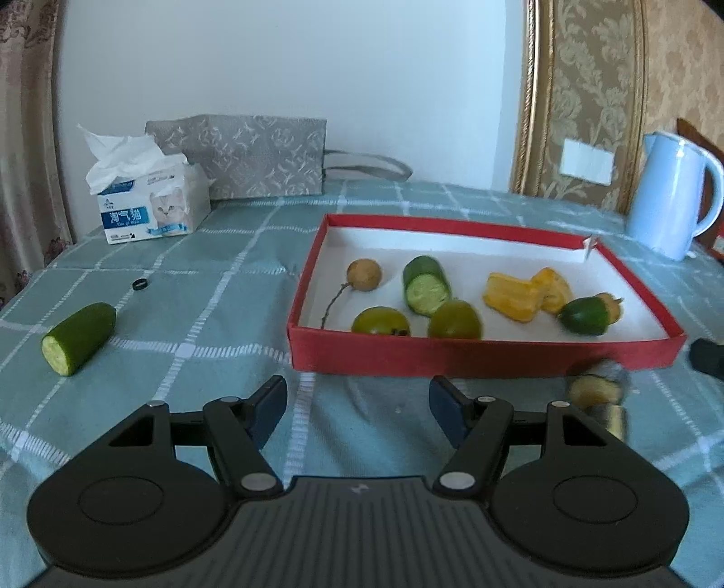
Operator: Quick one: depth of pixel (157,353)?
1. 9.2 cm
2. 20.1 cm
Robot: 2
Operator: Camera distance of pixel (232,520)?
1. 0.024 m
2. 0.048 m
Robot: 2
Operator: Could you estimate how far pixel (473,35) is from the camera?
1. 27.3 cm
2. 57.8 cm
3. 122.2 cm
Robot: 2
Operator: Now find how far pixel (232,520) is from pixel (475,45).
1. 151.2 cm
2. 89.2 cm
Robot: 2
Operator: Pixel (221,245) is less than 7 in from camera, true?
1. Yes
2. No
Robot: 2
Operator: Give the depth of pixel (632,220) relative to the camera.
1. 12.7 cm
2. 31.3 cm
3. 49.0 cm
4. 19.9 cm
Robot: 3
